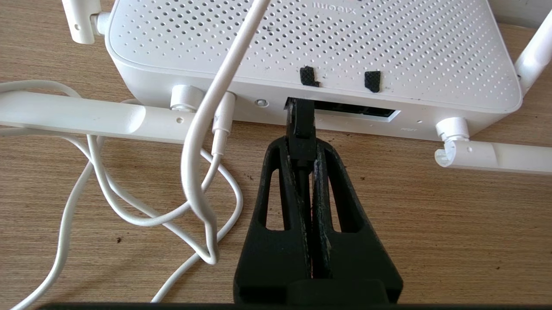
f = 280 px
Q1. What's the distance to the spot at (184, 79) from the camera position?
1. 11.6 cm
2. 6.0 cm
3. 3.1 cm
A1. 1. 11.6 cm

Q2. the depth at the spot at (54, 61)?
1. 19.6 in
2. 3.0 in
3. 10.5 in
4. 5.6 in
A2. 4. 5.6 in

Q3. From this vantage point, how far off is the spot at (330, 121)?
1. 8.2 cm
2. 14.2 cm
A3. 2. 14.2 cm

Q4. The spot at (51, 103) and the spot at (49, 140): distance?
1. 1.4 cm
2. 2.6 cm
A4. 2. 2.6 cm

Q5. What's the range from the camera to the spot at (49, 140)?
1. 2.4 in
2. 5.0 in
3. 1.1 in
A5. 2. 5.0 in

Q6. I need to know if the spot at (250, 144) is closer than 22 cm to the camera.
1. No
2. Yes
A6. 2. Yes

